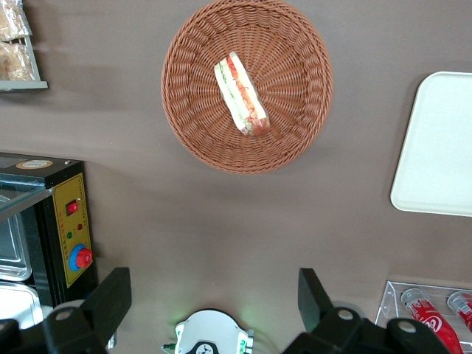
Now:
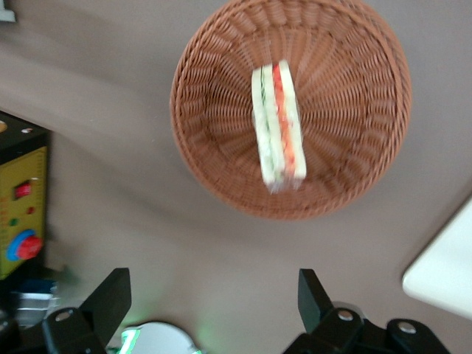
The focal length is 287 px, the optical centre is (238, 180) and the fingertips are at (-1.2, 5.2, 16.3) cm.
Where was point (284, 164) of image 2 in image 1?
[248, 113]
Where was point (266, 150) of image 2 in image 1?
[235, 110]
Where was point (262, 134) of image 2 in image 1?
[229, 101]
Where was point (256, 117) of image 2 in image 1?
[223, 92]
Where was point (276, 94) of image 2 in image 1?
[232, 73]
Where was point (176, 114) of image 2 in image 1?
[169, 112]
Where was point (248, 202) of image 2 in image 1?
[241, 164]
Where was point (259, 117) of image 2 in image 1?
[225, 91]
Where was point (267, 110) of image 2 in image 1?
[229, 85]
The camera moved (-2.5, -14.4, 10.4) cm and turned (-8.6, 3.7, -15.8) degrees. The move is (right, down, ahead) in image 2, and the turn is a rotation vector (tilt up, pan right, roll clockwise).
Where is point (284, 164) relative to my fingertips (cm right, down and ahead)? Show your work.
In image 1: (248, 113)
Lens distortion: small
With the camera's turn undone = (248, 113) rotated by (8.6, -3.7, 15.8) degrees = (254, 69)
Shift in y = 69 - 164 = -95 px
Pixels from centre = 69 - 180 = -111 px
Depth = (focal length * move down - pixels from centre * move ahead) / shift = (287 * (-14.4) - (-111) * 10.4) / (-95) = (-4132.8 - (-1154.4)) / (-95) = -2978.4 / (-95) = 31.4 cm
Right of the camera = (x - centre x) * depth / focal length = (284 - 238) * 31.4 / 287 = 5.0 cm
Down from the camera = (y - centre y) * depth / focal length = (164 - 180) * 31.4 / 287 = -1.8 cm
Offset = (right, down, depth) - fingertips = (5.0, -1.8, 31.4) - (-1.2, 5.2, 16.3) = (6.2, -7.0, 15.1) cm
Would closing now pinch that exact spot? no
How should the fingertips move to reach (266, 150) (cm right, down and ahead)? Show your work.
In image 1: (235, 110)
Lens distortion: small
With the camera's turn undone = (235, 110) rotated by (8.6, -3.7, 15.8) degrees = (242, 62)
Shift in y = 62 - 150 = -88 px
Pixels from centre = 62 - 180 = -118 px
Depth = (focal length * move down - pixels from centre * move ahead) / shift = (287 * (-14.4) - (-118) * 10.4) / (-88) = (-4132.8 - (-1227.2)) / (-88) = -2905.6 / (-88) = 33.0 cm
Right of the camera = (x - centre x) * depth / focal length = (266 - 238) * 33.0 / 287 = 3.2 cm
Down from the camera = (y - centre y) * depth / focal length = (150 - 180) * 33.0 / 287 = -3.4 cm
Offset = (right, down, depth) - fingertips = (3.2, -3.4, 33.0) - (-1.2, 5.2, 16.3) = (4.4, -8.6, 16.7) cm
Would closing now pinch that exact spot? no
